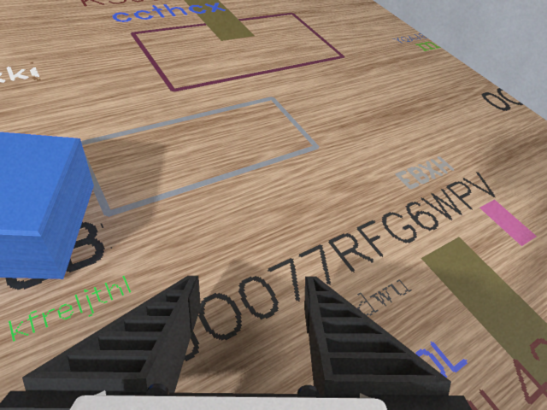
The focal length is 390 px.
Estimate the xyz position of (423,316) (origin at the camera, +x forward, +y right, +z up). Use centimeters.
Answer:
(17.6, 6.8, -5.1)

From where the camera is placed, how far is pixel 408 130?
0.267 m

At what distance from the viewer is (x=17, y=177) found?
150 millimetres

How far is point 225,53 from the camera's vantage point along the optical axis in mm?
294

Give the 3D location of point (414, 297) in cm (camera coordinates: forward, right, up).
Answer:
(18.2, 6.6, -4.3)

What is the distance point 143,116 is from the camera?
233 mm

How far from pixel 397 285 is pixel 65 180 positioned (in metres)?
0.153

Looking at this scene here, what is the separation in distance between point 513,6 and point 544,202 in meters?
0.316

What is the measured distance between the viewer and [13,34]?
26.7 centimetres

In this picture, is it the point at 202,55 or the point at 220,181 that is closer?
the point at 220,181

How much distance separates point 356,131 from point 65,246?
0.600 ft

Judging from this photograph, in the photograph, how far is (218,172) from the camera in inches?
8.42

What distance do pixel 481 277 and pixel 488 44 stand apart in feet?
1.302

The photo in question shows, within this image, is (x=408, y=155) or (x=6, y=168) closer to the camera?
(x=6, y=168)

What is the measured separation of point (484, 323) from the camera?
179 mm

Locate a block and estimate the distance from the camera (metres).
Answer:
[40,203], 0.144 metres

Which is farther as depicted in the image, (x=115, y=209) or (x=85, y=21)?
(x=85, y=21)

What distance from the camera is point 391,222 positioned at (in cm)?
21.0
